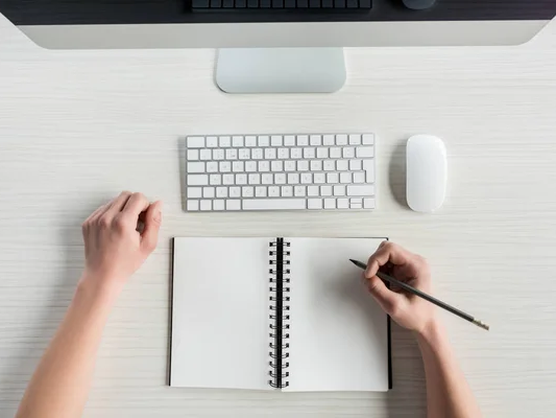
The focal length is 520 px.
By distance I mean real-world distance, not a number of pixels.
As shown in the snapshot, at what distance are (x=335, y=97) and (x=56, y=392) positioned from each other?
1.94ft

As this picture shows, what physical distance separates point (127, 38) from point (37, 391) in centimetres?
50

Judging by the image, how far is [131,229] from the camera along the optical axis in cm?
76

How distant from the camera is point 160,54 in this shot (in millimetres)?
838

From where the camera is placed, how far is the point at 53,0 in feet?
2.22

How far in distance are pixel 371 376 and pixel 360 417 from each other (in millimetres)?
63

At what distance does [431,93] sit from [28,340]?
73cm

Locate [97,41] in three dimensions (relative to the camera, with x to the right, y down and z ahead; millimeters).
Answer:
(-259, -240, 743)

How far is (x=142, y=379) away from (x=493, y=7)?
717 millimetres

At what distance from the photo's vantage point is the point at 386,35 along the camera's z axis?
0.72 metres

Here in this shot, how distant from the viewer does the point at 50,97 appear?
0.83 metres

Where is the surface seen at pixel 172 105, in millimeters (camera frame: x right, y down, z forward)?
(-169, -166, 829)

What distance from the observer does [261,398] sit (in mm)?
769

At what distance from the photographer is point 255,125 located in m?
0.82

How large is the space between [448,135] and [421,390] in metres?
0.39

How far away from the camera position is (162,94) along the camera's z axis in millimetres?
831

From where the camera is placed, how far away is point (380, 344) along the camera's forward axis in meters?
0.77

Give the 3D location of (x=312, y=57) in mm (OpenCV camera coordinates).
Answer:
(53, -234, 806)
